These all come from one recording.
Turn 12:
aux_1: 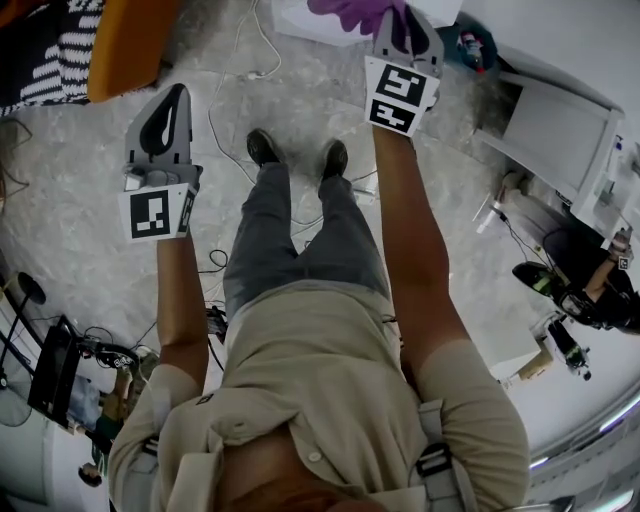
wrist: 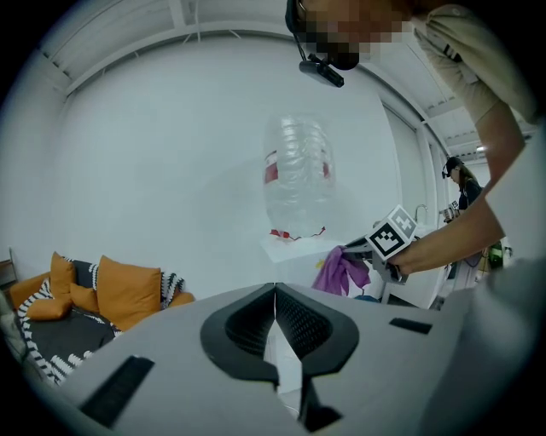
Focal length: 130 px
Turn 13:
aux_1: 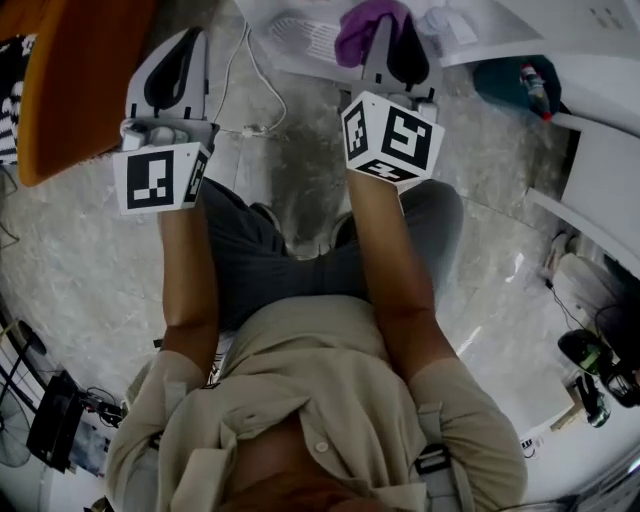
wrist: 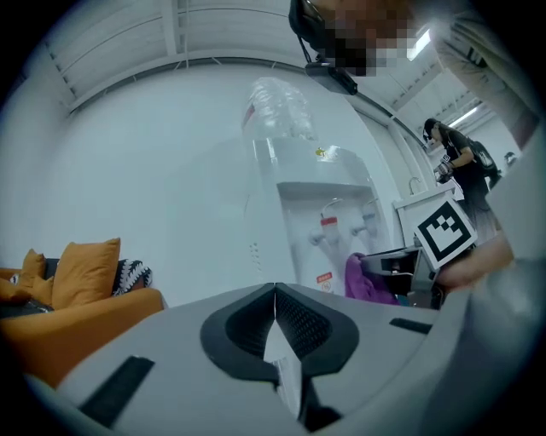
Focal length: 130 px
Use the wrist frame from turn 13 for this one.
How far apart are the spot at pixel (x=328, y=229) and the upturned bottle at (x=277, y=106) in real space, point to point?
40.7 cm

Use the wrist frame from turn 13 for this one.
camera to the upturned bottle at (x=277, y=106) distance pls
33.2 cm

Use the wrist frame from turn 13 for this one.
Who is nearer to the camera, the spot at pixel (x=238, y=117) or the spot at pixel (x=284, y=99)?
the spot at pixel (x=284, y=99)

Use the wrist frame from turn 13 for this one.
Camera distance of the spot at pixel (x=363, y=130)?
104.6 cm

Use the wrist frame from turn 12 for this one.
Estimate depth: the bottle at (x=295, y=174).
37.7 cm

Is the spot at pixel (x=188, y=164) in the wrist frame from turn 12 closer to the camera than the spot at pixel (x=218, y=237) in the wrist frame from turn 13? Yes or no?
no

